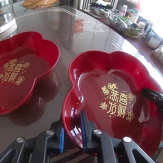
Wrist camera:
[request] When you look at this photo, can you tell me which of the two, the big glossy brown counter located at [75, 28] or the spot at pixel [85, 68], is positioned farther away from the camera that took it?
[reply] big glossy brown counter located at [75, 28]
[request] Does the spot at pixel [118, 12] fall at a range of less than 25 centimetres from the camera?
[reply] no
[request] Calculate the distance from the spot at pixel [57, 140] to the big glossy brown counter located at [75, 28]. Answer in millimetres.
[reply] 303
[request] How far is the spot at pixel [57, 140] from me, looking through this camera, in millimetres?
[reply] 65
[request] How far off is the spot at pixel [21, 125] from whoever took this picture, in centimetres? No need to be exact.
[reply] 11
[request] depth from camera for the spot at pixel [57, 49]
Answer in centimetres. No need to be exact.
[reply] 14
